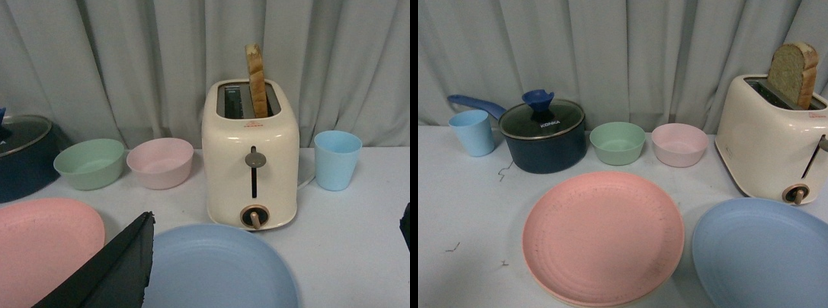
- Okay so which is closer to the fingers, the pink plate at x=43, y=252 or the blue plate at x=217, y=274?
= blue plate
